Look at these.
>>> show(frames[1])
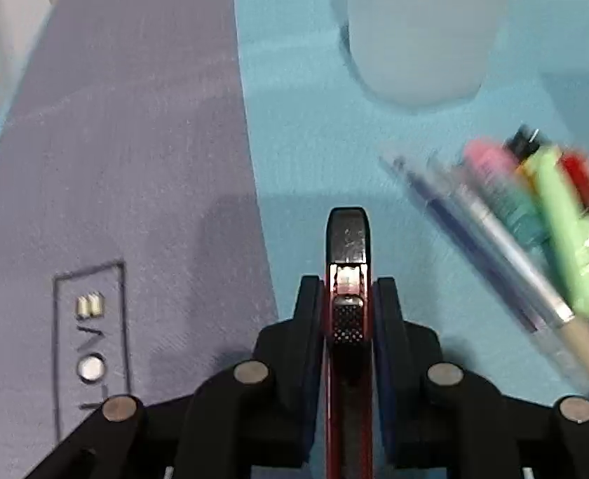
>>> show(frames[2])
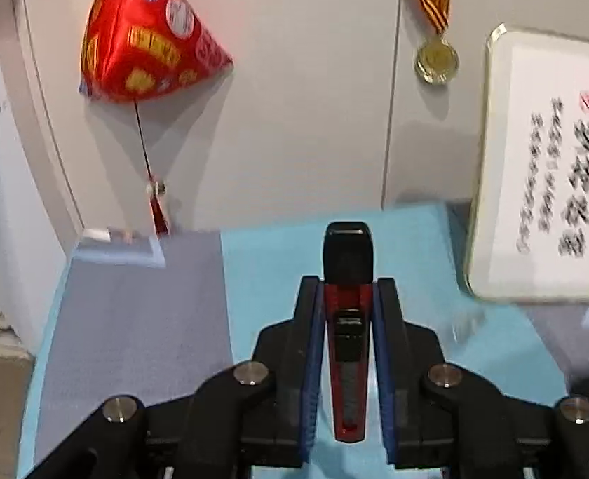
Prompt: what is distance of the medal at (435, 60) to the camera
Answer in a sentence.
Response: The medal at (435, 60) appears at a camera distance of 21.4 inches.

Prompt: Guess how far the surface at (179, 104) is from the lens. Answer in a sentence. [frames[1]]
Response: The distance from the camera to the surface at (179, 104) is 8.4 inches.

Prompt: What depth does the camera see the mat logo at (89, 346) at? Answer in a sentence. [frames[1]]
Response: The mat logo at (89, 346) appears at a camera distance of 6.3 inches.

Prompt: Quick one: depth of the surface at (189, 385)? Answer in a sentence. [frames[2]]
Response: From the lens, the surface at (189, 385) is about 12.3 inches away.

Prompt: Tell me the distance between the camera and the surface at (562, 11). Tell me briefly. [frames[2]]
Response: The camera depth at the surface at (562, 11) is 19.9 inches.

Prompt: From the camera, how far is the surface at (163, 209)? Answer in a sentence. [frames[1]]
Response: The z-distance from the camera to the surface at (163, 209) is 7.3 inches.

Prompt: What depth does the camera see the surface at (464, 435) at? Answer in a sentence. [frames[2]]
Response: Looking through the camera, the surface at (464, 435) is about 2.5 inches away.

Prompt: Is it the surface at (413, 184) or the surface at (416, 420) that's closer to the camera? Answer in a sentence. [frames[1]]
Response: In the comparison between the surface at (413, 184) and the surface at (416, 420), the closer to the camera is the surface at (416, 420).

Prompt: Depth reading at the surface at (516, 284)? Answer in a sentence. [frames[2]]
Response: Judging by eye, the surface at (516, 284) is 13.7 inches from the camera.

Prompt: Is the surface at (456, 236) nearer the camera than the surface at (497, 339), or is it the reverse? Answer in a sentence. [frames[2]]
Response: Between the surface at (456, 236) and the surface at (497, 339), the one closer to the camera is the surface at (497, 339).

